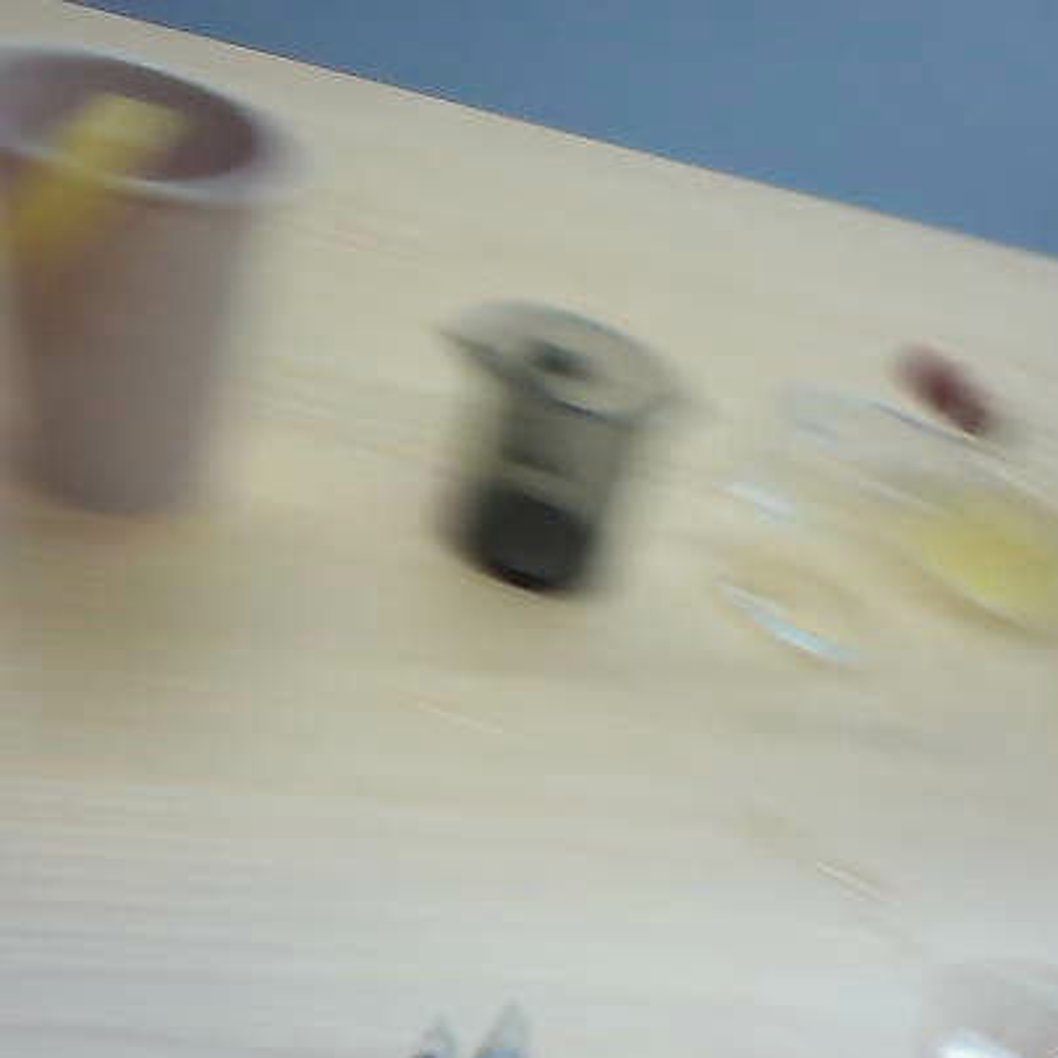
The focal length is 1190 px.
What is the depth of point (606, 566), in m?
0.363
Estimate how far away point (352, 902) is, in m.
0.242
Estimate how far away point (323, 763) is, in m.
0.268
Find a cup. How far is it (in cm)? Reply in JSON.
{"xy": [116, 320], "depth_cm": 26.7}
